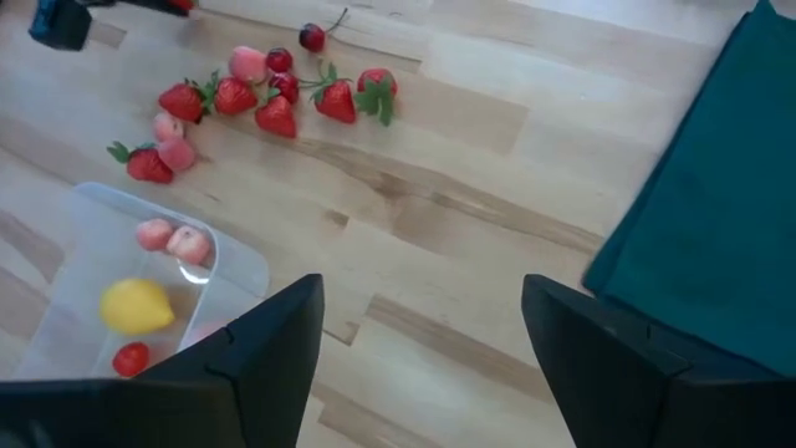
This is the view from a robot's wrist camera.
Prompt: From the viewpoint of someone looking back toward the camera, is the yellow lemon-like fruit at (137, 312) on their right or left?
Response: right

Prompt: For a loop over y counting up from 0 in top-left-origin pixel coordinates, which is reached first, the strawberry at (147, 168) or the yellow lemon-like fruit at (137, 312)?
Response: the strawberry

